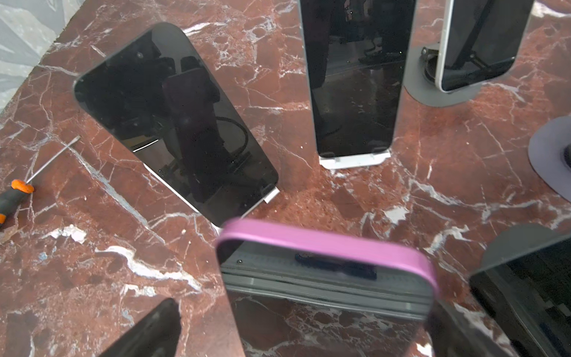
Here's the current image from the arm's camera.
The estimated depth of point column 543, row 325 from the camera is 14.6 centimetres.
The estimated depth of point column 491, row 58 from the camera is 20.1 centimetres.
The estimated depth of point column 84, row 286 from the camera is 26.5 centimetres.
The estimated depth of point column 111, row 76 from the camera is 14.8 centimetres.
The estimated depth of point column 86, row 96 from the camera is 14.8 centimetres.
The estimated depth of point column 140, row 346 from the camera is 7.7 centimetres.
